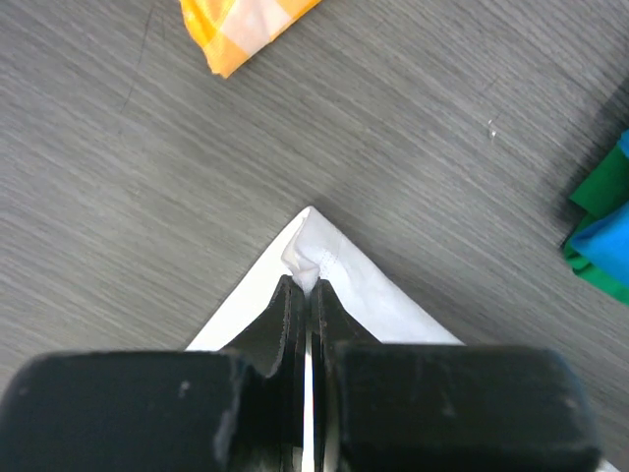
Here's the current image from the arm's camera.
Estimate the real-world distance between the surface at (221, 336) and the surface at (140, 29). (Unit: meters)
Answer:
0.167m
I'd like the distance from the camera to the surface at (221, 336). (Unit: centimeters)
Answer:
23.2cm
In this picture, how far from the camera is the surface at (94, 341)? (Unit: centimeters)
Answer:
23.2cm
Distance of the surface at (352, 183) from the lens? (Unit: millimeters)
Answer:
204mm
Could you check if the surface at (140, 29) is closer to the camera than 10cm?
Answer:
no
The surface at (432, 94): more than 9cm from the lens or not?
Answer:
yes
